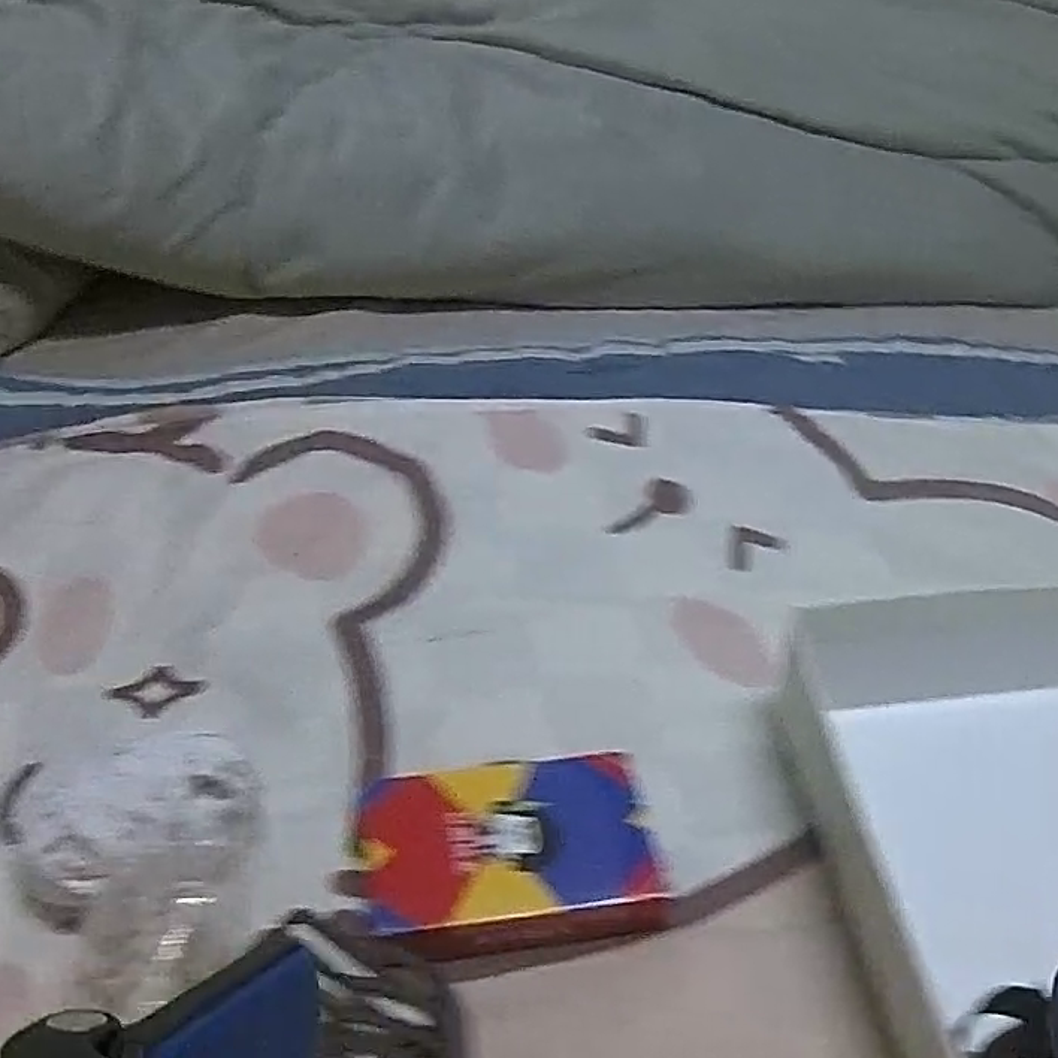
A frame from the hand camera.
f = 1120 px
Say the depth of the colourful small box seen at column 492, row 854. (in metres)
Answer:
0.338 metres
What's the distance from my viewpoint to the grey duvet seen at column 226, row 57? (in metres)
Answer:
0.555 metres
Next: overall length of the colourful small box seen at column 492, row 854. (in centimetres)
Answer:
9.2 centimetres
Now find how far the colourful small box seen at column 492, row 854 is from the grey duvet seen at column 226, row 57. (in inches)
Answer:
21.0 inches
